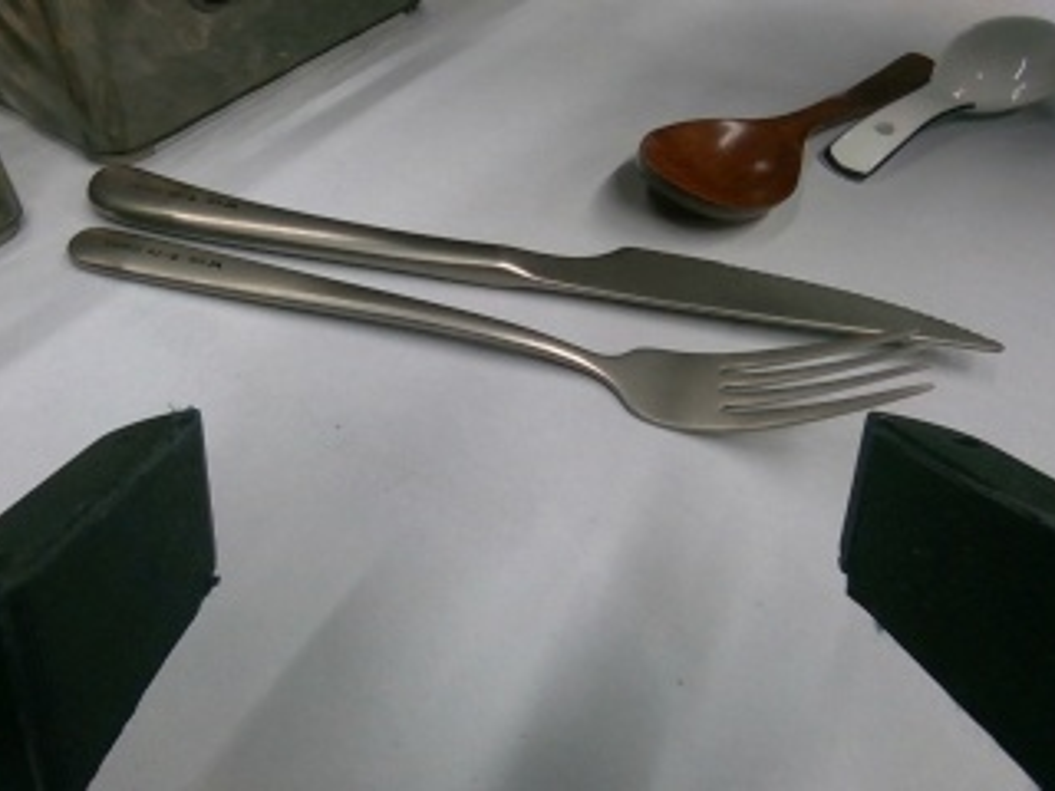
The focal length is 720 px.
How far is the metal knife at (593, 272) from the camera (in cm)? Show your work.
Real span ≈ 22.7 cm
Endpoints: (89, 191), (977, 334)
Span in pixels = √((977 - 89)² + (334 - 191)²) = 899 px
Depth = focal length × real span / span in pixels = 720 × 22.7 / 899 = 18.2 cm
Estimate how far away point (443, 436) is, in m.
0.152
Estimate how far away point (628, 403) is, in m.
0.161
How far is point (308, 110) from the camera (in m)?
0.221
